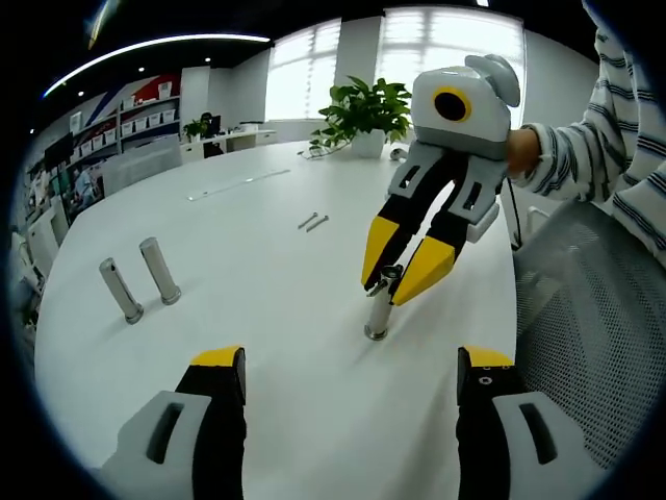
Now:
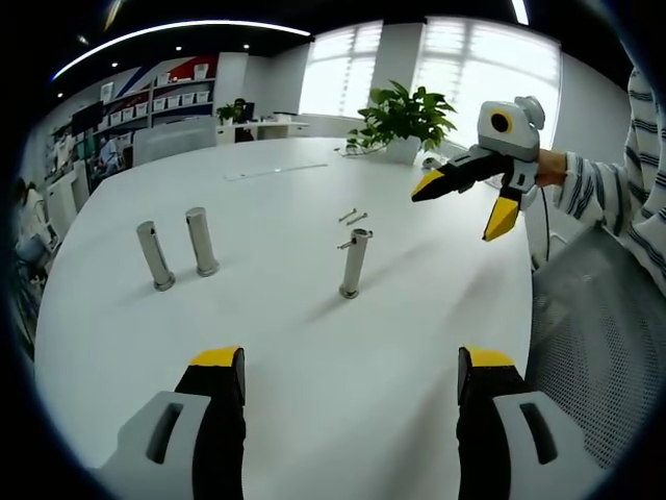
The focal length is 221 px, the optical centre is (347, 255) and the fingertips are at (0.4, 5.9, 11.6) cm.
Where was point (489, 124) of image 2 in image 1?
[432, 110]
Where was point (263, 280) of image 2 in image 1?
[223, 301]
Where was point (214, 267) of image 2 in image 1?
[176, 294]
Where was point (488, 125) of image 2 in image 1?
[431, 112]
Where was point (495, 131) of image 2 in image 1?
[445, 120]
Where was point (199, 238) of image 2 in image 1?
[155, 267]
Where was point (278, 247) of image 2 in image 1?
[237, 264]
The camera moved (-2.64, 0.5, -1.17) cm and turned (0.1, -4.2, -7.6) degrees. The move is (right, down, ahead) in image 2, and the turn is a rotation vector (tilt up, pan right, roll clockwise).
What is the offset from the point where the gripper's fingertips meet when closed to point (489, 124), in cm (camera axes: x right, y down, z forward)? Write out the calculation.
In image 1: (432, 110)
Lens distortion: too large to triangulate
Depth by eye ≈ 17.8 cm
Right of the camera ≈ 16.0 cm
Down from the camera ≈ -14.7 cm
Offset = (right, down, depth) − fingertips = (16.0, -14.7, 17.8) − (0.4, 5.9, 11.6) = (15.6, -20.6, 6.2) cm
Is that point where the fingertips would close? no
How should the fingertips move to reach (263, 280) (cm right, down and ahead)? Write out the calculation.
In image 1: (223, 301)
Lens distortion: too large to triangulate
Depth by eye ≈ 19.8 cm
Right of the camera ≈ -7.9 cm
Down from the camera ≈ 2.4 cm
Offset = (right, down, depth) − fingertips = (-7.9, 2.4, 19.8) − (0.4, 5.9, 11.6) = (-8.3, -3.5, 8.2) cm
Is that point where the fingertips would close? no
